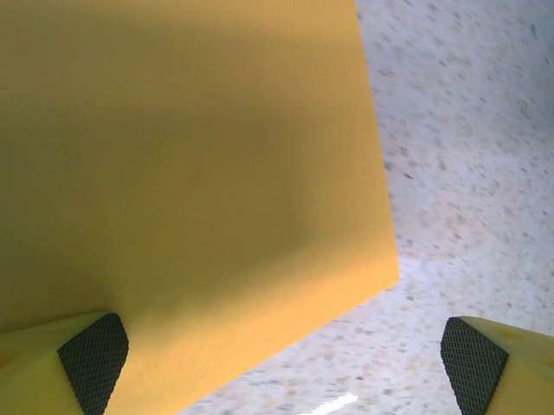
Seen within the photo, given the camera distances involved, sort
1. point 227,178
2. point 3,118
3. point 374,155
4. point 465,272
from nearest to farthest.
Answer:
point 3,118, point 227,178, point 374,155, point 465,272

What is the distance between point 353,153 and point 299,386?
90mm

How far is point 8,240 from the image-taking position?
0.257 ft

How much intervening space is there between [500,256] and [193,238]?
16.5 cm

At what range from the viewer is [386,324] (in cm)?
14.4

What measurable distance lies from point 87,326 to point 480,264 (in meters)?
0.175

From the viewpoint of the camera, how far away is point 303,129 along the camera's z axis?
0.111 m

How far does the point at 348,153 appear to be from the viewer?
121mm

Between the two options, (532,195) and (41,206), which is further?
(532,195)

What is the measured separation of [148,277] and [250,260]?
31 mm

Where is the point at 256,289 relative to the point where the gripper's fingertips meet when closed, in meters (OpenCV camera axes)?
(-0.008, -0.007, 0.018)

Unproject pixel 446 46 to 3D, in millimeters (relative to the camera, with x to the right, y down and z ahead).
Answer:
(69, -66, 137)

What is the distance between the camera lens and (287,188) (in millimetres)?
111

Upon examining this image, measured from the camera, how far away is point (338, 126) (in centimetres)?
11.7

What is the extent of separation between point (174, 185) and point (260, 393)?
8.0 centimetres

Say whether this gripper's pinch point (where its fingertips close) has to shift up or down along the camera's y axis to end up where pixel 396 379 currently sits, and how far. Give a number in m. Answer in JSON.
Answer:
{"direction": "down", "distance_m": 0.045}

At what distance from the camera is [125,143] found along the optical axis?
8.7cm

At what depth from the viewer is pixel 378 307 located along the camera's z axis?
14.1cm

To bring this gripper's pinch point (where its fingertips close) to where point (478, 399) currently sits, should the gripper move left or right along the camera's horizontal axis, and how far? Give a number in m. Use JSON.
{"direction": "right", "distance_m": 0.045}

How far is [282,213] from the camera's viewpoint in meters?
0.112

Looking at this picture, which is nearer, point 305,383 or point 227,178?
point 227,178

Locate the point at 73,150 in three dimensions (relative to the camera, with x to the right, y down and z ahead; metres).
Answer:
(-0.050, -0.014, 0.082)

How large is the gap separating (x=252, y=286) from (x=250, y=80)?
6.5cm

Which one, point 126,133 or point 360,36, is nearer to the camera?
point 126,133

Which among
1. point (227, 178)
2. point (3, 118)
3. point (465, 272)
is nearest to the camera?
point (3, 118)

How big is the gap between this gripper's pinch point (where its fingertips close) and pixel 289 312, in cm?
2.7

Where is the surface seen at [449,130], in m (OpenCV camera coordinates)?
(0.075, -0.033, 0.145)
